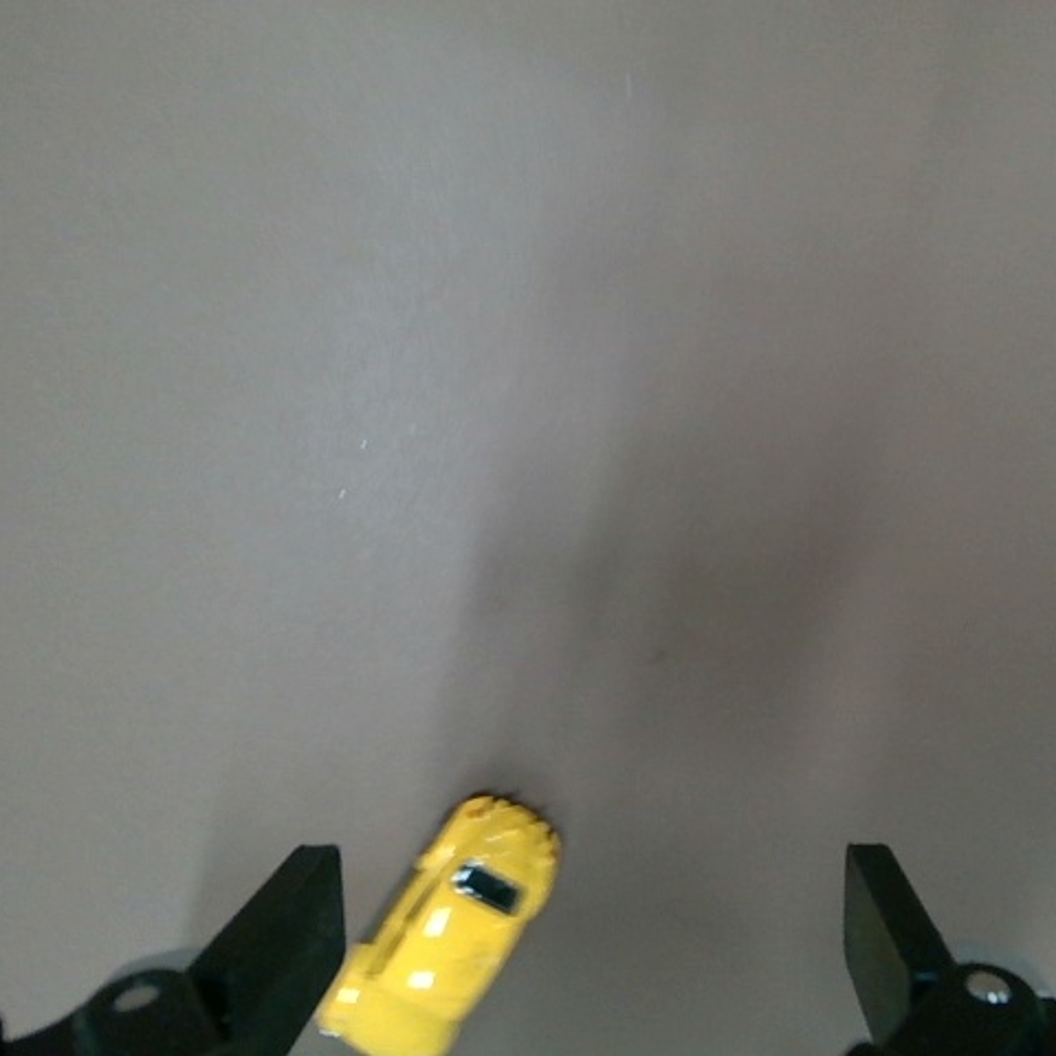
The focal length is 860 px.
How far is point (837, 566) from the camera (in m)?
0.309
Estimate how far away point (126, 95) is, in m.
0.256
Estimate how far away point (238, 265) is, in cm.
26.8
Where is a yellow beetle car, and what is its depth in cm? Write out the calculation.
Location: (401, 999)
Opposite edges: (396, 901), (499, 969)
Apparent size = sqrt((499 - 396)**2 + (969 - 901)**2) = 123 px
Actual size ~ 4.1 cm
Distance from the camera = focal length * actual size / apparent size = 860 * 4.1 / 123 = 28.7 cm
